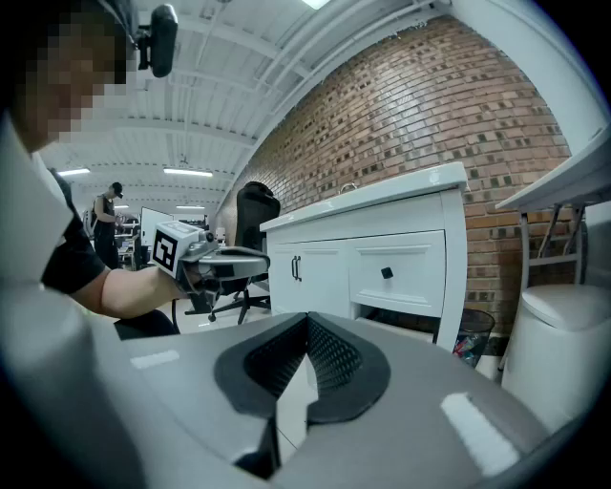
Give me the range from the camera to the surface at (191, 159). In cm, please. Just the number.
263.3
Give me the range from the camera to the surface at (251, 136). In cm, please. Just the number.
231.3
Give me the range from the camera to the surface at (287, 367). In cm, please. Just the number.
8.1
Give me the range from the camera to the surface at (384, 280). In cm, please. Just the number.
38.4
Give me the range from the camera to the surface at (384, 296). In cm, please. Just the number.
38.3
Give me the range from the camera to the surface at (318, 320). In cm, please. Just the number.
9.3
